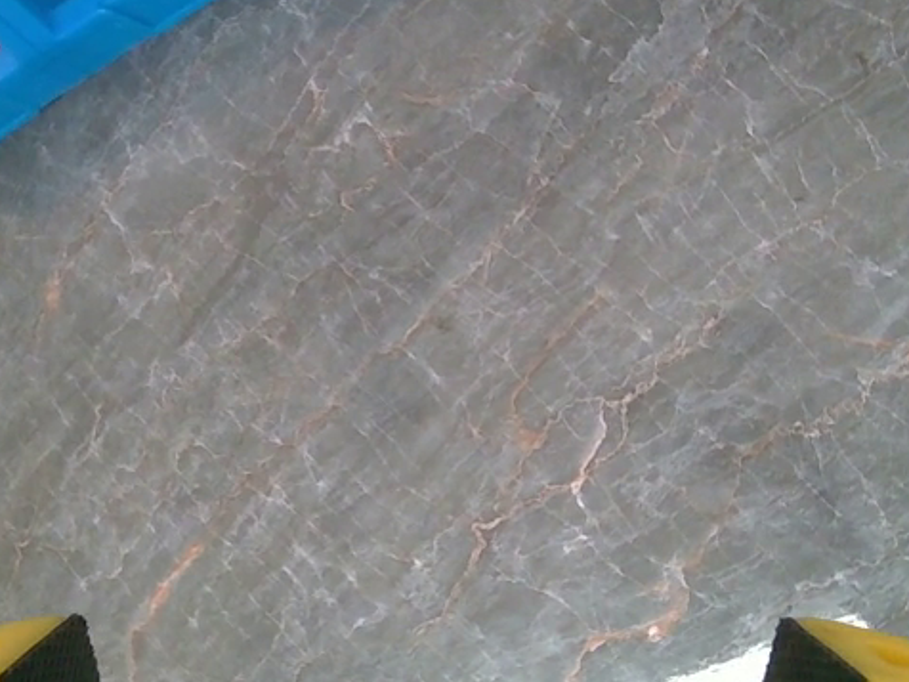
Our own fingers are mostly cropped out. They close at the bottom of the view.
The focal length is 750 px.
### Lateral offset, tool tip to the blue plastic bin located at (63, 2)?
160 mm left.

### If we only count the gripper's forward direction, how far is the blue plastic bin from the fingertips?
Approx. 295 mm.

